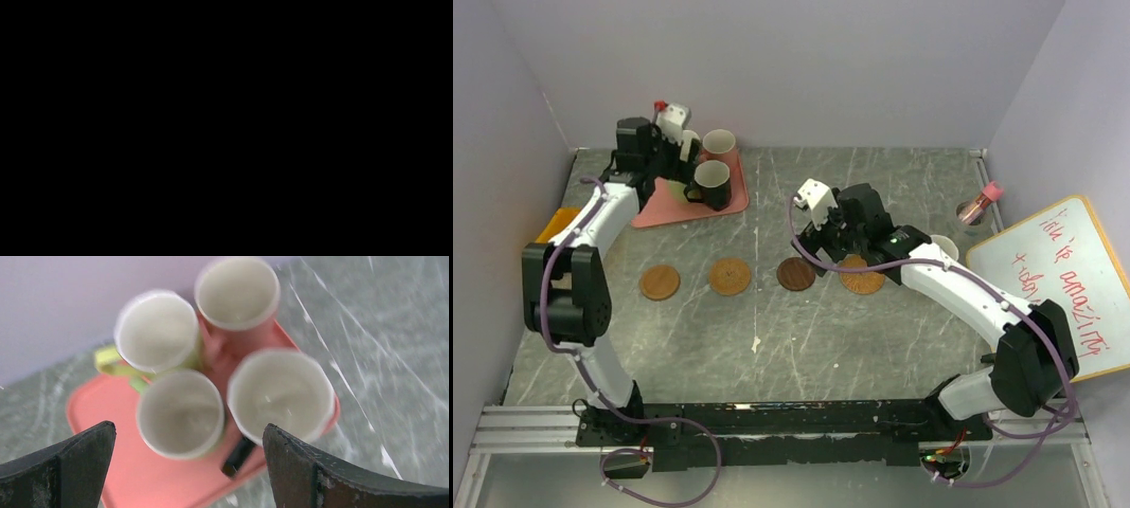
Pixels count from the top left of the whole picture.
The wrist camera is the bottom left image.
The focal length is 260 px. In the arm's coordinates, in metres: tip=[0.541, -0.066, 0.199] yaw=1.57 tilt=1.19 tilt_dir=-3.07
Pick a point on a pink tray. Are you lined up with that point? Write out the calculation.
Pink tray: pixel (124, 491)
Spot straight below the gripper: (207, 443)
Gap right in the picture ≈ -0.122 m
Gap up in the picture ≈ -0.047 m
Picture right, in the arm's axes = (cos(yaw), sin(yaw)) = (cos(1.57), sin(1.57)) = (0.001, 1.000)
Picture up, in the arm's axes = (-sin(yaw), cos(yaw)) = (-1.000, 0.001)
Move = gap right · picture right + gap up · picture up = -0.122 · (0.001, 1.000) + (-0.047) · (-1.000, 0.001) = (0.047, -0.122) m
New position = tip + move = (0.541, -0.066) + (0.047, -0.122) = (0.588, -0.188) m
Length of the move = √(0.047² + (-0.122)²) = 0.131 m
Lined up (within 0.02 m)? 0.131 ≥ 0.02, so no
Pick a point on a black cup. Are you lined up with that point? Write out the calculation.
Black cup: pixel (281, 395)
Spot straight below the gripper: (207, 443)
Gap right in the picture ≈ 0.068 m
Gap up in the picture ≈ 0.048 m
Picture right, in the arm's axes = (cos(yaw), sin(yaw)) = (cos(1.57), sin(1.57)) = (0.001, 1.000)
Picture up, in the arm's axes = (-sin(yaw), cos(yaw)) = (-1.000, 0.001)
Move = gap right · picture right + gap up · picture up = 0.068 · (0.001, 1.000) + 0.048 · (-1.000, 0.001) = (-0.048, 0.068) m
New position = tip + move = (0.541, -0.066) + (-0.048, 0.068) = (0.493, 0.002) m
Length of the move = √((-0.048)² + 0.068²) = 0.083 m
Lined up (within 0.02 m)? 0.083 ≥ 0.02, so no
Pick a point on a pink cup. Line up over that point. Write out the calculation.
Pink cup: pixel (237, 291)
Spot straight below the gripper: (207, 443)
Gap right in the picture ≈ 0.030 m
Gap up in the picture ≈ 0.158 m
Picture right, in the arm's axes = (cos(yaw), sin(yaw)) = (cos(1.57), sin(1.57)) = (0.001, 1.000)
Picture up, in the arm's axes = (-sin(yaw), cos(yaw)) = (-1.000, 0.001)
Move = gap right · picture right + gap up · picture up = 0.030 · (0.001, 1.000) + 0.158 · (-1.000, 0.001) = (-0.158, 0.030) m
New position = tip + move = (0.541, -0.066) + (-0.158, 0.030) = (0.383, -0.036) m
Length of the move = √((-0.158)² + 0.030²) = 0.161 m
Lined up to begin with (within 0.02 m)? 0.161 ≥ 0.02, so no
